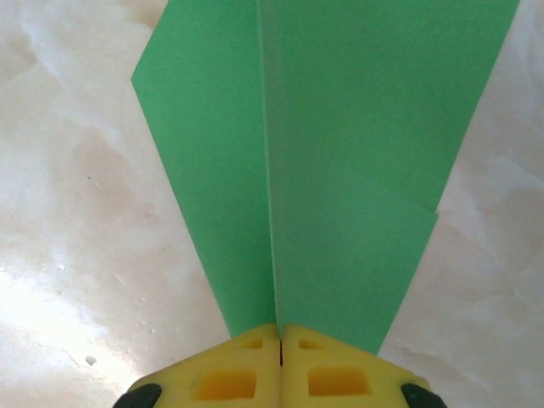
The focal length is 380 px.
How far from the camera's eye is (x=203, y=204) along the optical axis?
109mm

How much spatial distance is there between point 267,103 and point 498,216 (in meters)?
0.08

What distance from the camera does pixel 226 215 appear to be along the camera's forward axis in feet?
0.36

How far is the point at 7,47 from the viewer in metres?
0.10

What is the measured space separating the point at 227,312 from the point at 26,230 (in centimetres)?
6.1

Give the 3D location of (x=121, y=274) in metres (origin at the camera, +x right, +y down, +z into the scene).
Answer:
(-0.042, 0.020, 0.106)

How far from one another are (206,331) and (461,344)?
0.08m

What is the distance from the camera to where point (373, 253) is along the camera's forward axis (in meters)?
0.11

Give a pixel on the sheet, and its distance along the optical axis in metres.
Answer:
(353,113), 0.112 metres

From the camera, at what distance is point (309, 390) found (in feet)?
0.21

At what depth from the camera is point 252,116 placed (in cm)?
11.1

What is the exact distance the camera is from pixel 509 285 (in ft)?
0.38

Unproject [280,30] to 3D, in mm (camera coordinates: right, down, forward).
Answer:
(3, -52, 112)

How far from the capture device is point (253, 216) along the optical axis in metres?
0.11

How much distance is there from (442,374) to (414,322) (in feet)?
0.06
